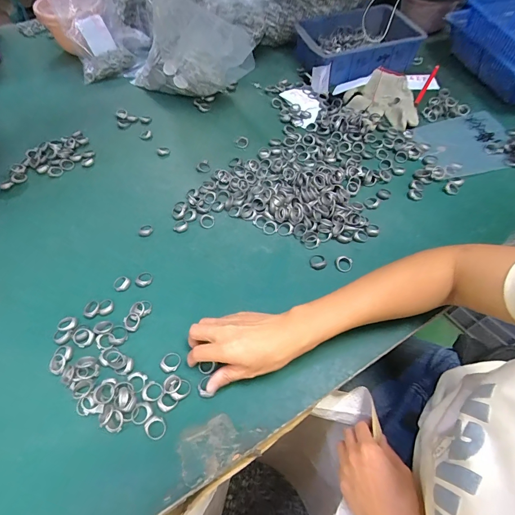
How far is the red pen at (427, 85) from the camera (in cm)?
67.7
